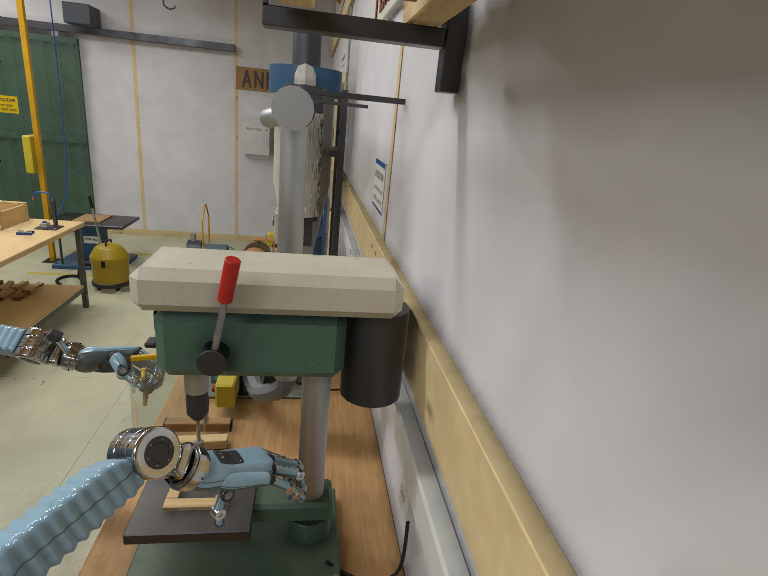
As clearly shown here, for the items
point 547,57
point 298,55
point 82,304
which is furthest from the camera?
point 82,304

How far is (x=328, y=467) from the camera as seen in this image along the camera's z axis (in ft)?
4.647

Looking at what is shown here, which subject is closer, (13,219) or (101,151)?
(13,219)

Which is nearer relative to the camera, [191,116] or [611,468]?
[611,468]

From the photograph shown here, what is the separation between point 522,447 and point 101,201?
24.469 ft

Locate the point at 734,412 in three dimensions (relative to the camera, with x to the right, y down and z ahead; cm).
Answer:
(21.0, 7.4, 29.2)

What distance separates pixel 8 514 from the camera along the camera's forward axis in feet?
7.264

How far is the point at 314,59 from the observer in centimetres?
301.9

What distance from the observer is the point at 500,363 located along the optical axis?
63.6 centimetres

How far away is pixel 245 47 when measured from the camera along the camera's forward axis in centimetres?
631.2

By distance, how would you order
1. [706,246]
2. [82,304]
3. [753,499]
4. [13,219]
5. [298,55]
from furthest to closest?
[82,304] → [13,219] → [298,55] → [706,246] → [753,499]

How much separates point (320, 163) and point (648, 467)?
9.097 ft

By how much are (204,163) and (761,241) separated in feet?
23.518

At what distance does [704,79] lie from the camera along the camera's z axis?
325 millimetres

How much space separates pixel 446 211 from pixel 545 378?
465 millimetres

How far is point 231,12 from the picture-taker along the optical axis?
6.161 meters

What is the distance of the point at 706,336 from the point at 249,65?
23.062ft

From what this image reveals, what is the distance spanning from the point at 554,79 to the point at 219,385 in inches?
53.44

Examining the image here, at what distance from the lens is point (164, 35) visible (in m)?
6.143

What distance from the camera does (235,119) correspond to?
6.575 metres

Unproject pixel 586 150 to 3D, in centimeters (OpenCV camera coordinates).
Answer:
(19.1, -13.0, 46.0)

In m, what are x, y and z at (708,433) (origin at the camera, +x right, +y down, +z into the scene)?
(0.206, 0.092, 0.310)
